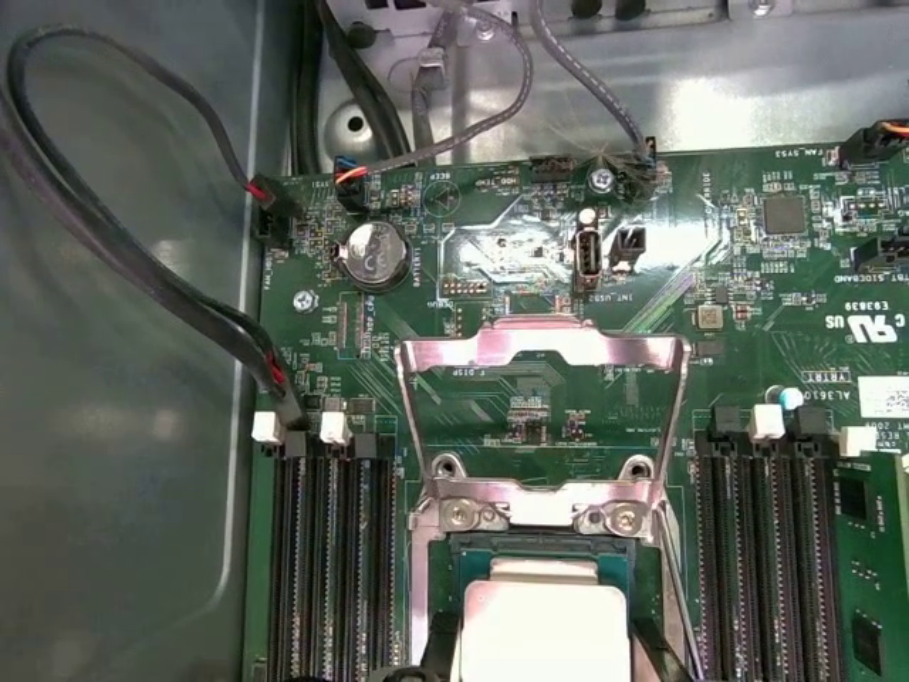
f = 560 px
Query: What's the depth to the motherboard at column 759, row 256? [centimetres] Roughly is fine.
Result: 16
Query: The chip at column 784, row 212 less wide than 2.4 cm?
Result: Yep.
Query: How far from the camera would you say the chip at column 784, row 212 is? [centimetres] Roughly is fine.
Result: 16
